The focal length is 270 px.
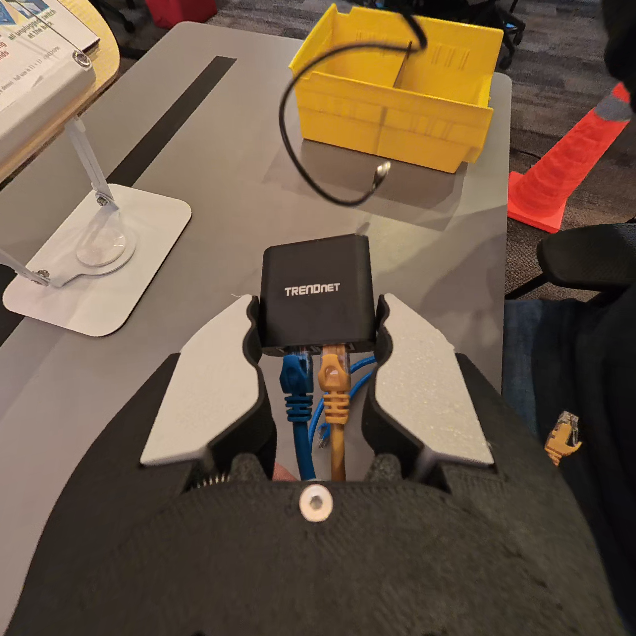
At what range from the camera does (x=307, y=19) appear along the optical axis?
206.1 cm

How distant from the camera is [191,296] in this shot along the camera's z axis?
347 mm

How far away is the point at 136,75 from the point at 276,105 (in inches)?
11.93

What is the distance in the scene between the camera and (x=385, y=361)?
0.291 ft

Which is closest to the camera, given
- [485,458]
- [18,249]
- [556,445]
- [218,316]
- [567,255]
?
[485,458]

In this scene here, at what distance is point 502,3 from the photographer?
221.9cm

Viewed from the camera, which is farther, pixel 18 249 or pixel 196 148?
pixel 196 148

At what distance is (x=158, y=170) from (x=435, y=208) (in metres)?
0.445

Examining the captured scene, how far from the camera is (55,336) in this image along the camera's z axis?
12.72 inches

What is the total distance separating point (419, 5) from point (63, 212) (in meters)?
3.018

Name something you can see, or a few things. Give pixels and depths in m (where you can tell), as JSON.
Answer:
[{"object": "white stand", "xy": [99, 268], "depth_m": 0.352}, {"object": "yellow plastic divided bin", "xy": [396, 93], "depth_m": 0.356}, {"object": "blue ethernet cord", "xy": [296, 385]}, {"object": "grey counter", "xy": [213, 192], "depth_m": 0.418}, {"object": "thin black cable", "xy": [282, 114]}, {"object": "orange-yellow ethernet cord", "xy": [334, 385]}]

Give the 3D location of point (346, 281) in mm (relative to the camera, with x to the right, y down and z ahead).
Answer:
(12, -16, 116)

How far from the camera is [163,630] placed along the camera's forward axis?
0.036 meters

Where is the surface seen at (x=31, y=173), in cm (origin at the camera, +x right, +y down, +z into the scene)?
(-46.0, -23.2, 42.9)

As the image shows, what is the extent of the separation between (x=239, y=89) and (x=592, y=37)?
3.196 m

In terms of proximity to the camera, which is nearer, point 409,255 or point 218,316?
point 218,316

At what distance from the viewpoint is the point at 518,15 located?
2158mm

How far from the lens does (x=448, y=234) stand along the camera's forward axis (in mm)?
390
